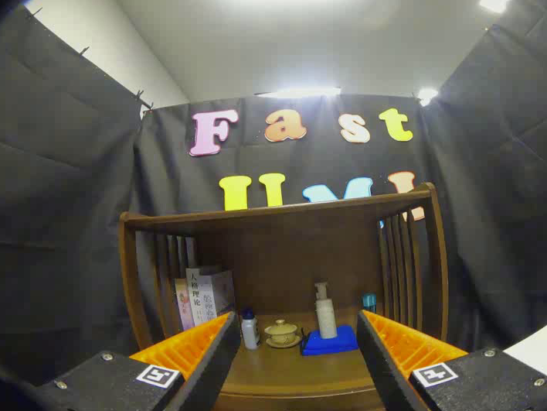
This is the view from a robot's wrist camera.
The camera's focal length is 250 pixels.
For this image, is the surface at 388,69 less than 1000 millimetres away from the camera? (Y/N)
N
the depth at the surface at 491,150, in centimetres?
approximately 84.1 centimetres
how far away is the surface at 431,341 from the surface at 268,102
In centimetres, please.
approximately 160.7 centimetres
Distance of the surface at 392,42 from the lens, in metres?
approximately 1.937 metres
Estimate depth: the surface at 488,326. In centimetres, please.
approximately 72.2 centimetres
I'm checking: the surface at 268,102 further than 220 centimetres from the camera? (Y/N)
N
